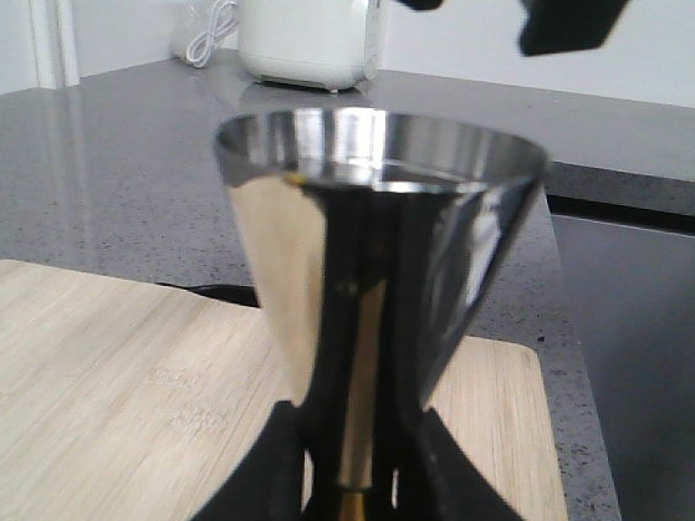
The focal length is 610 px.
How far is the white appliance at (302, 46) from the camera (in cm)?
94.8
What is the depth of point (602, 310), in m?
0.747
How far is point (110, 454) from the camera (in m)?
0.206
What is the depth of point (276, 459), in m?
0.086
